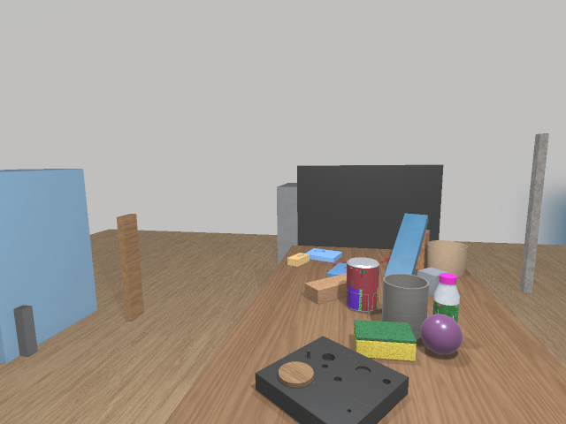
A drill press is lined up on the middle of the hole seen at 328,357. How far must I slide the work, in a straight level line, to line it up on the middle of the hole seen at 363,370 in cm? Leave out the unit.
6.0

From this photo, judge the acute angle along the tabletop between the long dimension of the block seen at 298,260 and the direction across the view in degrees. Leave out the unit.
54

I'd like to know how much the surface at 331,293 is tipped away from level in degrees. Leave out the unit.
90

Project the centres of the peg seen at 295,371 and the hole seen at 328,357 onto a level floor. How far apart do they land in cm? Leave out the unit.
7.2

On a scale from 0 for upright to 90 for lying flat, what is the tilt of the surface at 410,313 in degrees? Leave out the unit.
0

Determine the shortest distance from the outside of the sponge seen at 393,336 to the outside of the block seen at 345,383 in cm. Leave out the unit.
2.3

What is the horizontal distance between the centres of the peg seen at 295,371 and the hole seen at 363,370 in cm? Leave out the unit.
10.3

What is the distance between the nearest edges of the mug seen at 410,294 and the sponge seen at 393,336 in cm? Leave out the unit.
0.8

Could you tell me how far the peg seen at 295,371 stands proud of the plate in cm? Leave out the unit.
0.6

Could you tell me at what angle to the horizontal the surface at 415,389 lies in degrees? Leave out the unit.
0

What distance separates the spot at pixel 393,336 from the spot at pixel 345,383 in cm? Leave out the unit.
15.0

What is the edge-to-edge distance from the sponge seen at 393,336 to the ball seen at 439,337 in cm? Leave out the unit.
1.6

